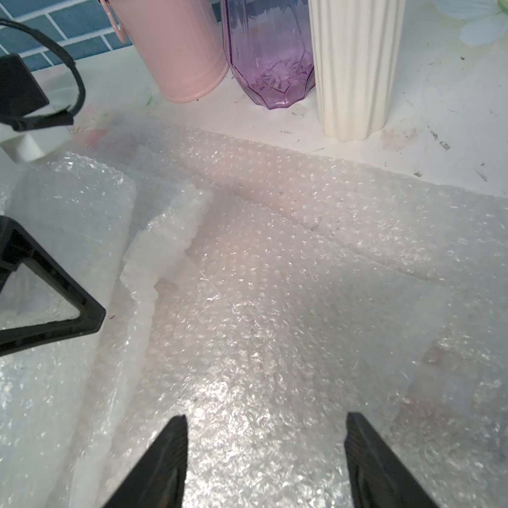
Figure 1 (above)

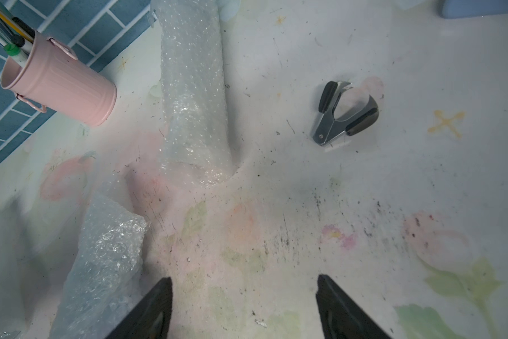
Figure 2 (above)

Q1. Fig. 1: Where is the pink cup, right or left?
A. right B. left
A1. B

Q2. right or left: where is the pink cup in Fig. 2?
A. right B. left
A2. B

